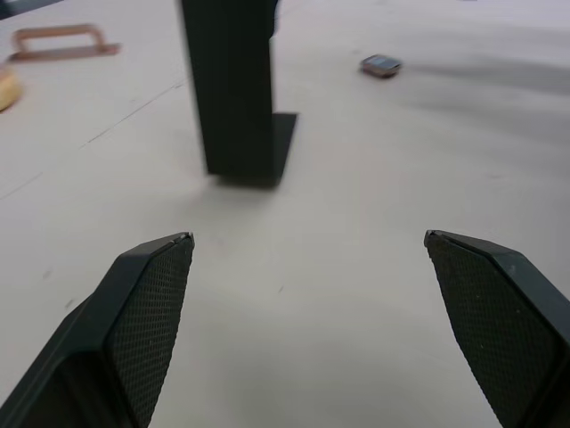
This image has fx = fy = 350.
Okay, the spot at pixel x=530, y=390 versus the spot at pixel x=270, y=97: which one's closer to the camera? the spot at pixel x=530, y=390
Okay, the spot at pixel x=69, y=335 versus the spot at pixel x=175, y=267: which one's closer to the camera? the spot at pixel x=69, y=335
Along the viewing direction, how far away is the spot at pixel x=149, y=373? 70 millimeters
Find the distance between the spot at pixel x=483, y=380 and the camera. 75 millimeters
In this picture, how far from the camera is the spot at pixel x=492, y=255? 73 millimeters
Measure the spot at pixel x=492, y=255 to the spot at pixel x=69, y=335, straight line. 83 millimeters
